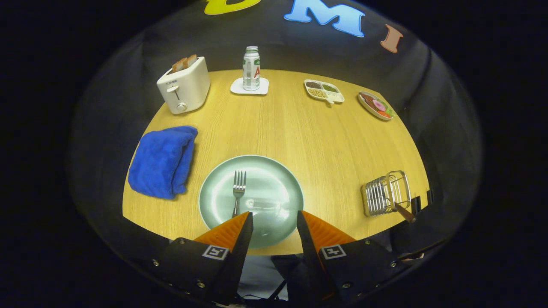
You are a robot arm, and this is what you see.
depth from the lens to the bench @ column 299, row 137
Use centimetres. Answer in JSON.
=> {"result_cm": 34.7}
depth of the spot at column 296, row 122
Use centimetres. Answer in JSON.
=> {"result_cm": 37.4}
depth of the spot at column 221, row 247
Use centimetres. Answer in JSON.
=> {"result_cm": 7.2}
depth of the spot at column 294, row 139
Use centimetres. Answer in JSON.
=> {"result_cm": 34.1}
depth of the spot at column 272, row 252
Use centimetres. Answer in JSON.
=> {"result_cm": 19.5}
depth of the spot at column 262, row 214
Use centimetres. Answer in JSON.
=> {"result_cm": 23.7}
